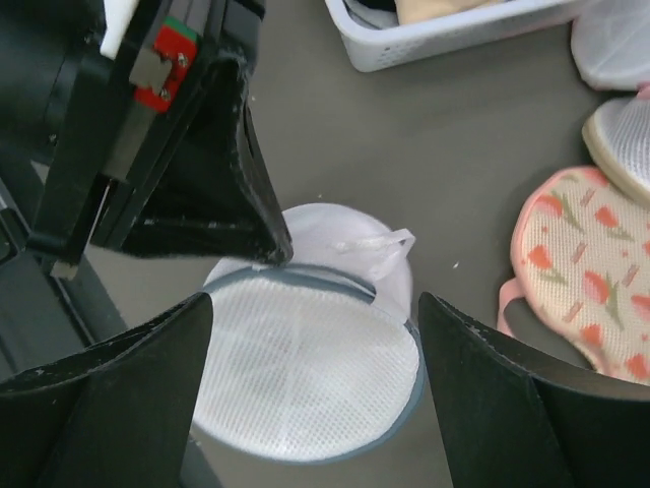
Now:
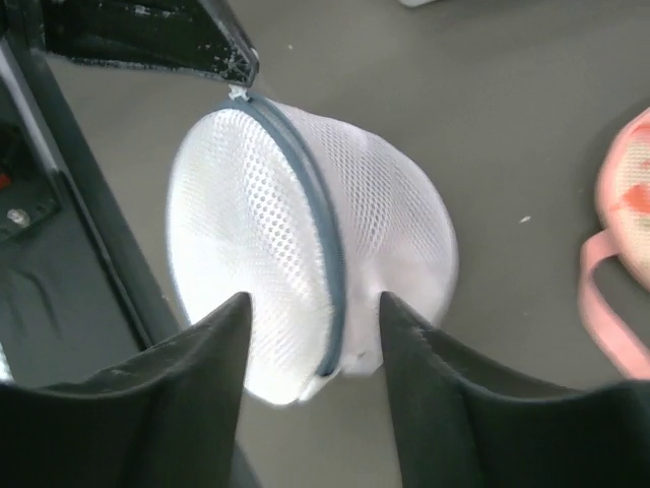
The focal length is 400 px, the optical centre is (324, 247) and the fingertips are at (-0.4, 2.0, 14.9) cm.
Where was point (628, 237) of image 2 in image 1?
[531, 286]
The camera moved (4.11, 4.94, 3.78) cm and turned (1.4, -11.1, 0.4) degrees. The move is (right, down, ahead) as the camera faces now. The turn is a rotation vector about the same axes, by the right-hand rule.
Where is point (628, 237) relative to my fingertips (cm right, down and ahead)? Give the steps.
Same point in image 1: (531, 286)
Lens distortion: small
Without the rotation = (531, 286) rotated by (-1.4, 11.1, -0.4) degrees = (643, 300)
Shift in y = 300 − 237 = 63 px
Pixels from centre = 300 − 247 = 53 px
Depth = (focal length × move down − pixels from centre × move ahead) ÷ shift = (400 × 4.94 − 53 × 3.78) ÷ 63 = (1976 − 200.34) ÷ 63 = 1775.66 ÷ 63 = 28.2 cm
Right of the camera ≈ 21.7 cm
Down from the camera ≈ -0.7 cm
From the fingertips = (right, down, depth) − fingertips = (21.7, -0.7, 28.2) − (-0.4, 2.0, 14.9) = (22.1, -2.7, 13.3) cm
Between the fingers? no
